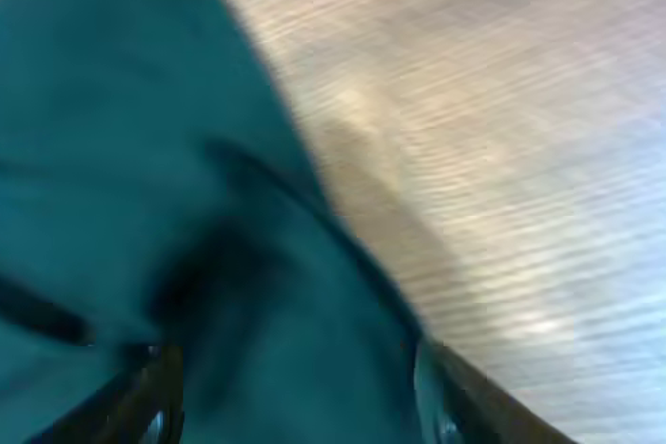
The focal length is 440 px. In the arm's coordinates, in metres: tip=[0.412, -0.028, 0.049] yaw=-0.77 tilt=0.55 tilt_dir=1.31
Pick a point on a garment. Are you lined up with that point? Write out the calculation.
Garment: at (98, 178)
Where the gripper would land: (361, 305)
Offset right in the picture ≈ -0.119 m
Offset up in the picture ≈ 0.048 m
Picture right, in the arm's axes = (cos(yaw), sin(yaw)) = (cos(-0.77), sin(-0.77)) = (0.718, -0.696)
Picture up, in the arm's axes = (-sin(yaw), cos(yaw)) = (0.696, 0.718)
Move = offset right · picture right + offset up · picture up = -0.119 · (0.718, -0.696) + 0.048 · (0.696, 0.718) = (-0.052, 0.117) m
Target = tip + move = (0.412, -0.028) + (-0.052, 0.117) = (0.360, 0.089) m
Distance to move = √((-0.052)² + 0.117²) = 0.128 m
Lined up (within 0.02 m)? 0.128 ≥ 0.02, so no
